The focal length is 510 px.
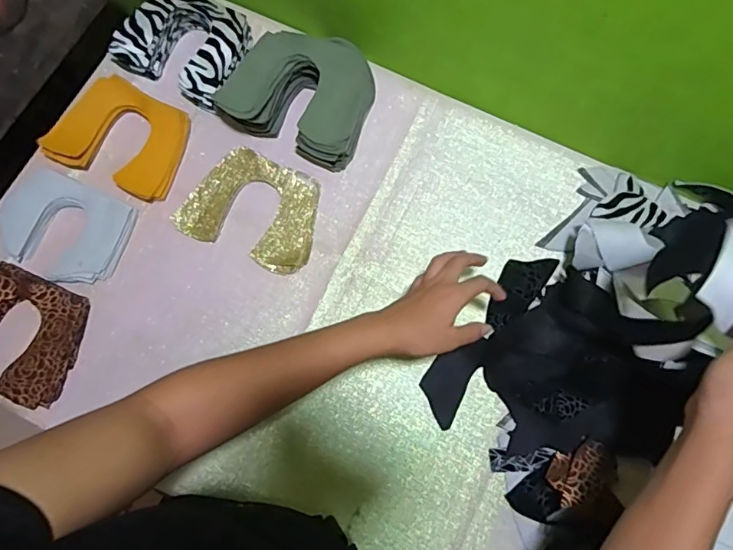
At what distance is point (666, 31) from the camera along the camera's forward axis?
47.3cm

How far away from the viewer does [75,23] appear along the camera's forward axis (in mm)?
728

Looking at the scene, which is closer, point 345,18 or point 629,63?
point 629,63

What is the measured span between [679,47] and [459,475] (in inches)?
19.03

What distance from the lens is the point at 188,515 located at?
0.427 meters

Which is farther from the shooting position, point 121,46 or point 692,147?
point 121,46

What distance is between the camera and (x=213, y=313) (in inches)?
24.18

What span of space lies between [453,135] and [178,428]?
49.6 cm

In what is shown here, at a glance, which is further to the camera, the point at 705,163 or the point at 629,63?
the point at 705,163

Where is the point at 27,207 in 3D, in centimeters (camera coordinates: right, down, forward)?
(-41.8, -8.3, 61.2)

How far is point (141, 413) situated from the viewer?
1.135 ft

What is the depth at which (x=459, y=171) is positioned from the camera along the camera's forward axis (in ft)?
2.180

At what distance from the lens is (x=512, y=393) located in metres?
0.581

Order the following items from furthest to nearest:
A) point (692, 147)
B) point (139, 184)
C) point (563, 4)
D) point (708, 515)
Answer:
point (139, 184), point (692, 147), point (563, 4), point (708, 515)

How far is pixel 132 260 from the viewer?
629 mm

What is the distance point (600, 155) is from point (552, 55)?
0.161 metres

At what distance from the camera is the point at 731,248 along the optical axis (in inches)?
15.02

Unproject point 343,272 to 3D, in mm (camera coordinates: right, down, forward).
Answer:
(-29, -3, 625)

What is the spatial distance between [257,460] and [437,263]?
305mm

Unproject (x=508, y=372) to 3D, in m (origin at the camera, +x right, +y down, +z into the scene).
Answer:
(0.163, 0.112, 0.583)

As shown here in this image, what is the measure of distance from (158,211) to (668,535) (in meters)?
0.613

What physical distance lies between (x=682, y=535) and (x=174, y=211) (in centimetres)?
60.6

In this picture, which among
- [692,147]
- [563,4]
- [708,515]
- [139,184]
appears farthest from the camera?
[139,184]
